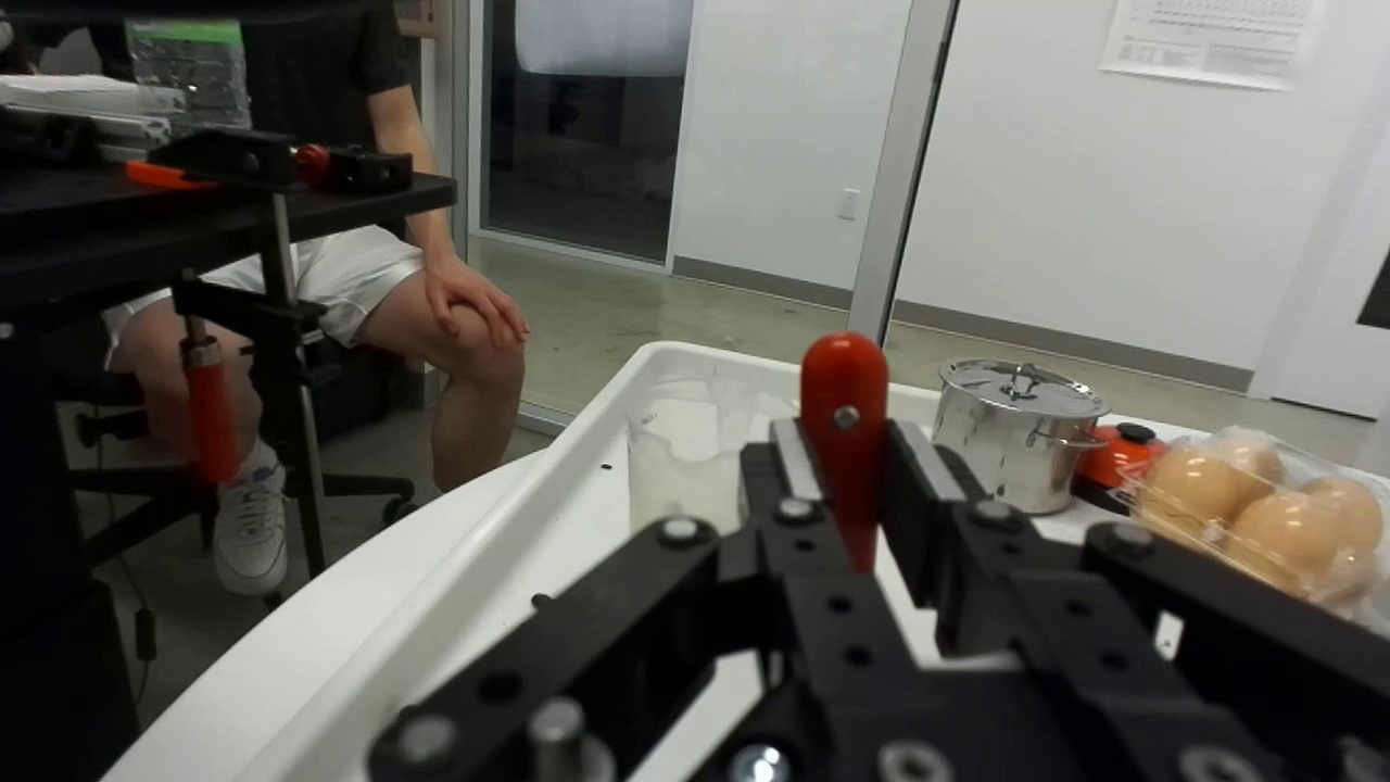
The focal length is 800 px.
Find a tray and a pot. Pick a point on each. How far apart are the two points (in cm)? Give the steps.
Tray: pixel (557, 525), depth ≈ 40.6 cm
Pot: pixel (1015, 414), depth ≈ 44.7 cm
Difference in the image plane ≈ 25.6 cm
Depth difference = 44.7 − 40.6 = 4.1 cm
Straight-line distance = √(difference in the image plane² + depth difference²) = √(25.6² + 4.1²) = 25.9 cm
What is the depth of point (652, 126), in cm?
306.2
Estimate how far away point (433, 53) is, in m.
1.522
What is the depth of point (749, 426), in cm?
39.5
